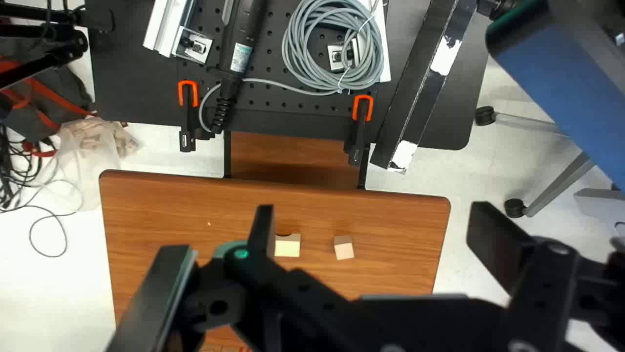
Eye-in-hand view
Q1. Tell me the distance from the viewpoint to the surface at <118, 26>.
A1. Maybe 53.1cm.

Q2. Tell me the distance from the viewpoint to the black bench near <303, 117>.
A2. Maybe 56.6cm.

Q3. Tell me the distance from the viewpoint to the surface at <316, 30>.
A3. Maybe 51.8cm.

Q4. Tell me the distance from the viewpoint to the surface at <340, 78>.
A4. Maybe 52.3cm.

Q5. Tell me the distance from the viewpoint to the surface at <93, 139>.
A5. Maybe 129.9cm.

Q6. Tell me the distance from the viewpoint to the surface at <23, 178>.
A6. Maybe 141.2cm.

